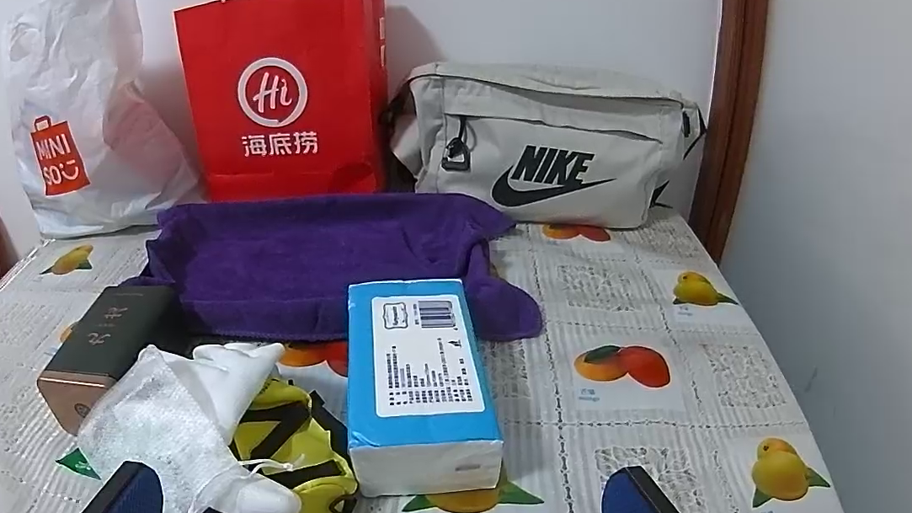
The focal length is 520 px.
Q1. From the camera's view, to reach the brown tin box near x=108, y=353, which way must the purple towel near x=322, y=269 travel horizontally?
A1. Left

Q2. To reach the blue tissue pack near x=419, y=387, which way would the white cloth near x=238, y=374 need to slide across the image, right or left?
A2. Right

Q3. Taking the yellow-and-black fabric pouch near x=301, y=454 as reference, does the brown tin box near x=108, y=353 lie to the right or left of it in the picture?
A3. Left

